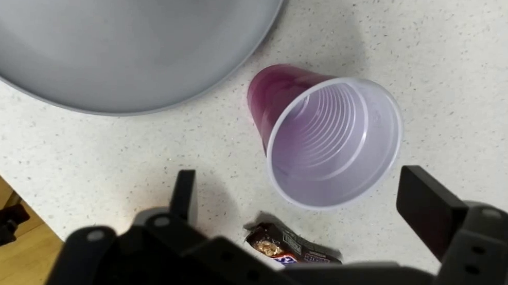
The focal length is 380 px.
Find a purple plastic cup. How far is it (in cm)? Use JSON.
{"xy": [328, 117], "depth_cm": 31.3}
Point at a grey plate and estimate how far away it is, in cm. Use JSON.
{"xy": [112, 35], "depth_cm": 28.9}
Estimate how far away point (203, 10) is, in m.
0.296
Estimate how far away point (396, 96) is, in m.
0.372
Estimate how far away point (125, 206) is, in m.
0.356
